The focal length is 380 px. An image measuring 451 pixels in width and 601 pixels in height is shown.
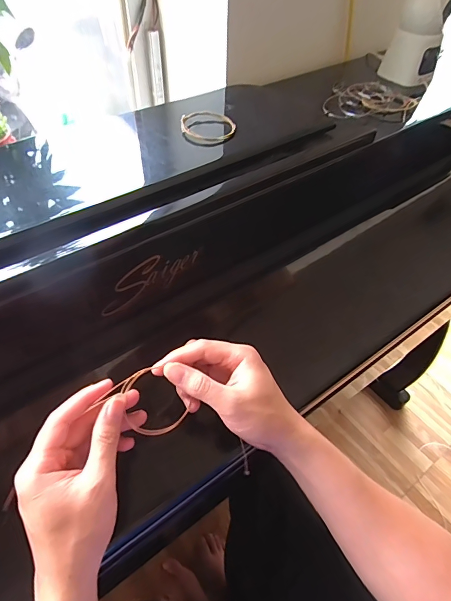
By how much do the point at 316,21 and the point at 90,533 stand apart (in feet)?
2.571

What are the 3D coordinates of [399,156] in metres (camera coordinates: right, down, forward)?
(0.378, -0.313, 0.822)

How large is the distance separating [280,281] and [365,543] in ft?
3.778

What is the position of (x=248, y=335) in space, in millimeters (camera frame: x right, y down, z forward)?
(92, 140, 1504)

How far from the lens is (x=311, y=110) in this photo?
54.3 cm

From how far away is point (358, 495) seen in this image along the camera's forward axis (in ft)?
1.079

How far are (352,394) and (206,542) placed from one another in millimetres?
614

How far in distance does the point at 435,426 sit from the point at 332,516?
1006mm

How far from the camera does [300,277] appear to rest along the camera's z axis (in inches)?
55.98

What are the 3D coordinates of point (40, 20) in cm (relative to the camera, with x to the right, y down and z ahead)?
(-67.2, -101.6, 136.8)

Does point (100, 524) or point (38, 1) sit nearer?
point (100, 524)

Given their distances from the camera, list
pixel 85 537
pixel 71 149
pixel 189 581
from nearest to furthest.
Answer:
pixel 85 537, pixel 189 581, pixel 71 149

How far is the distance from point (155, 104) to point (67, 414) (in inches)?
25.63

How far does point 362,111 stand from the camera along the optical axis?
1.798ft

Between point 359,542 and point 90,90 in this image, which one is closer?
point 359,542

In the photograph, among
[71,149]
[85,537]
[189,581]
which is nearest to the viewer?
[85,537]

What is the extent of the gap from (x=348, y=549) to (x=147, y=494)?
1.583 feet

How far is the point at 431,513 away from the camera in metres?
1.017

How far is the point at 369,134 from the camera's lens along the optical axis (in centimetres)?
48.9

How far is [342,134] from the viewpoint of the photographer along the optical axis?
0.502 meters

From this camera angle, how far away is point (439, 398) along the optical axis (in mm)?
1221

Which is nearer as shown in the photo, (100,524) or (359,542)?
(100,524)

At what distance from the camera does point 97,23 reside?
142.8cm
